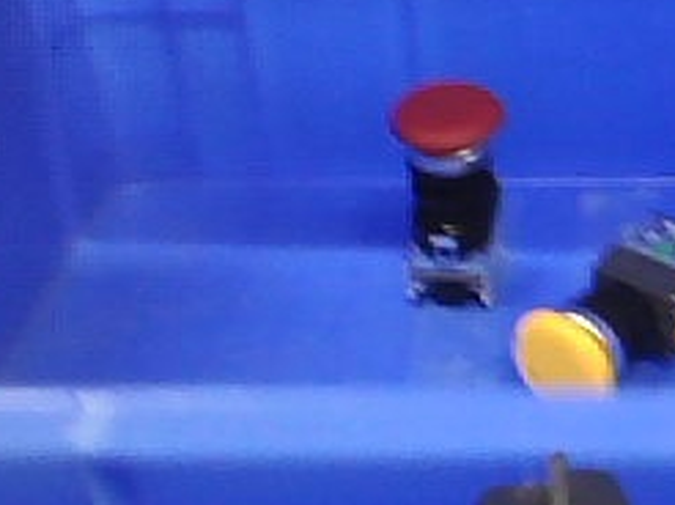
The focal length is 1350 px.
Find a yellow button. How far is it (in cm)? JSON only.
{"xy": [572, 352], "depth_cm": 43.1}
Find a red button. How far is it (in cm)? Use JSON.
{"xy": [448, 124], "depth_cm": 45.0}
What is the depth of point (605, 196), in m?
0.538
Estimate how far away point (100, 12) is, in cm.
51.4
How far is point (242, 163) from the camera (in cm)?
54.9
